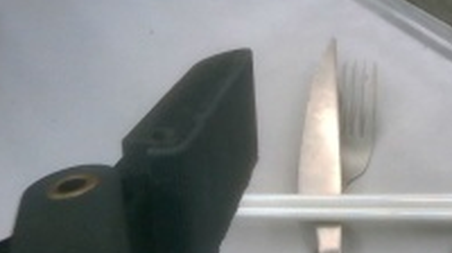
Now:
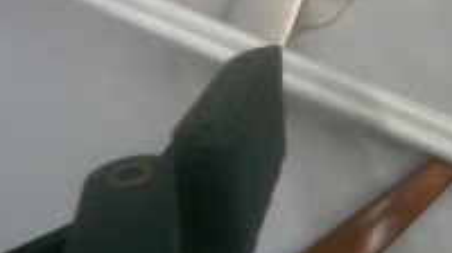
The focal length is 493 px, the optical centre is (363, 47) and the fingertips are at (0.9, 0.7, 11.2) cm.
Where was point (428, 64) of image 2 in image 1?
[441, 169]
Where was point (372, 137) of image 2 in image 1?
[426, 230]
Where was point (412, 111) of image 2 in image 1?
[445, 200]
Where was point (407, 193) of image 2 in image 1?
out of view
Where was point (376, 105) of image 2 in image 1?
[417, 203]
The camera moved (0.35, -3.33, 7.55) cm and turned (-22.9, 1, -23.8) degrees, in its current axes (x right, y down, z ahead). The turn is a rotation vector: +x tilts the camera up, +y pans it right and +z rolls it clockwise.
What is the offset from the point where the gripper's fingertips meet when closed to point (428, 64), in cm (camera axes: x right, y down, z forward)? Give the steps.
In image 1: (441, 169)
Lens distortion: small
Corrected for the turn = (441, 169) rotated by (22.9, -1, 23.8) degrees = (416, -7)
Parallax in y = -7 - 64 = -71 px
Pixels from centre = -7 - 47 = -54 px
Depth = (focal length × move down - pixels from centre × move ahead) / parallax = (493 × (-3.33) - (-54) × 7.55) / (-71) = (-1641.69 - (-407.7)) / (-71) = -1233.99 / (-71) = 17.4 cm
Right of the camera = (x - centre x) × depth / focal length = (428 - 363) × 17.4 / 493 = 2.3 cm
Down from the camera = (y - centre y) × depth / focal length = (64 - 47) × 17.4 / 493 = 0.6 cm
Offset = (right, down, depth) - fingertips = (2.3, 0.6, 17.4) - (0.9, 0.7, 11.2) = (1.4, -0.1, 6.2) cm
Would closing now pinch that exact spot? no
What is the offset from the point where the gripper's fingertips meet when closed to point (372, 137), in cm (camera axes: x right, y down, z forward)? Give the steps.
In image 1: (426, 230)
Lens distortion: small
Corrected for the turn = (426, 230) rotated by (22.9, -1, 23.8) degrees = (379, 38)
Parallax in y = 38 - 137 = -99 px
Pixels from centre = 38 - 47 = -9 px
Depth = (focal length × move down - pixels from centre × move ahead) / parallax = (493 × (-3.33) - (-9) × 7.55) / (-99) = (-1641.69 - (-67.95)) / (-99) = -1573.74 / (-99) = 15.9 cm
Right of the camera = (x - centre x) × depth / focal length = (372 - 363) × 15.9 / 493 = 0.3 cm
Down from the camera = (y - centre y) × depth / focal length = (137 - 47) × 15.9 / 493 = 2.9 cm
Offset = (right, down, depth) - fingertips = (0.3, 2.9, 15.9) - (0.9, 0.7, 11.2) = (-0.6, 2.2, 4.7) cm
Would closing now pinch that exact spot? no
